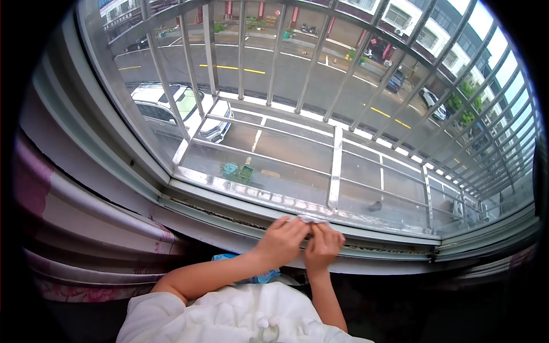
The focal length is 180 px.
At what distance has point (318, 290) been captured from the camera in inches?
13.67

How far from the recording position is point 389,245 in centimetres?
46.2

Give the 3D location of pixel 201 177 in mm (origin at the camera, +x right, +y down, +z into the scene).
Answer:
(-244, 1, 513)

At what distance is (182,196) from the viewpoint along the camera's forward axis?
450 millimetres

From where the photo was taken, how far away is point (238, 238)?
46.9cm

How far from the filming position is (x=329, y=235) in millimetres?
363

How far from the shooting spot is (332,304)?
33.4 centimetres

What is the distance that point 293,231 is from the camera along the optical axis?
354mm

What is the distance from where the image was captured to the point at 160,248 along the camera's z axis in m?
0.363

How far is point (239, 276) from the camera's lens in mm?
319

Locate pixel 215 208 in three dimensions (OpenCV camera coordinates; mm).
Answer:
(-167, 81, 431)

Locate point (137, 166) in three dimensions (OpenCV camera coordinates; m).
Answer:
(-0.330, -0.025, 0.310)
